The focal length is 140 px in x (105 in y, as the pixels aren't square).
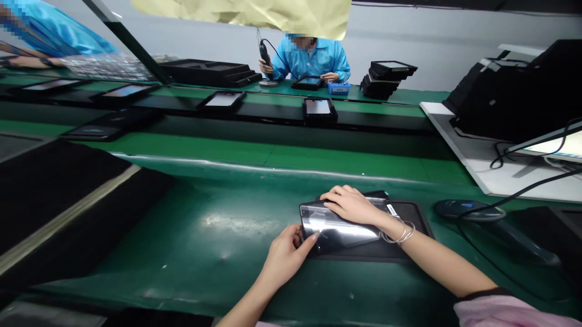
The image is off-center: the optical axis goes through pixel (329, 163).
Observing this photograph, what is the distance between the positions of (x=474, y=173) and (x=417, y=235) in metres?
0.378

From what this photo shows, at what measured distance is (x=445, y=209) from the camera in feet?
1.115

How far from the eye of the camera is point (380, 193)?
1.180 feet

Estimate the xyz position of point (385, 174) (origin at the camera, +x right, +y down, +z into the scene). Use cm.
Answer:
(17.1, 4.4, 43.8)

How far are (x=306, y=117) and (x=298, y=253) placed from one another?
24.12 inches

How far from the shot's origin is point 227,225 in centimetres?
31.7

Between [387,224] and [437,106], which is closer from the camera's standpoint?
[387,224]

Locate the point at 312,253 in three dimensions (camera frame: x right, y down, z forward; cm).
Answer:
(-3.1, 23.2, 28.2)

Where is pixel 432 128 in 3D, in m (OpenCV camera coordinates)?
(0.472, -0.214, 0.658)

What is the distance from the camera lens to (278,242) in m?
0.248

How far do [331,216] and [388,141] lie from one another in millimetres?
435

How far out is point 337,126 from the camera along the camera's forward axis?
622 millimetres

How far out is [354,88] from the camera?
0.979 m

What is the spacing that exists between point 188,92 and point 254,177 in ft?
2.842

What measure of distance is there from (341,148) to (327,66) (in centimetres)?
88.5

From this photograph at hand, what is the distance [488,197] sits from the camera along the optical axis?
40.0cm

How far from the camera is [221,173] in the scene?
0.400 m

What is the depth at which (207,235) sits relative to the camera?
0.307m

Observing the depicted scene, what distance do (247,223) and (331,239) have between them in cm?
18.8

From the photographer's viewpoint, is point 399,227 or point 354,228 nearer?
point 399,227

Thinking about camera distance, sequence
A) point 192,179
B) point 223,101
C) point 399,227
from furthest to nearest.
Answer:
point 223,101 → point 192,179 → point 399,227

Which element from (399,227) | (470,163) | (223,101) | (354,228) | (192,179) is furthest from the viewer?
(223,101)

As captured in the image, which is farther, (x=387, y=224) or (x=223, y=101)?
(x=223, y=101)
